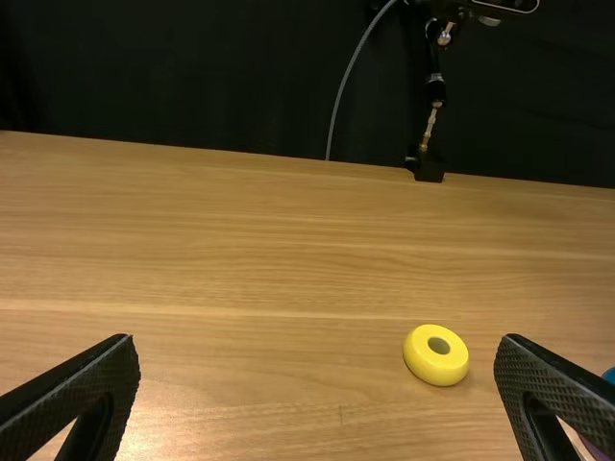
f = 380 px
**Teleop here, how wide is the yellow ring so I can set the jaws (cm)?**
roughly 4.7 cm

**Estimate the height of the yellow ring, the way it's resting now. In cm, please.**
It's 2.0 cm tall.

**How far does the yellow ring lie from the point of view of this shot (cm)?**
About 27.2 cm.

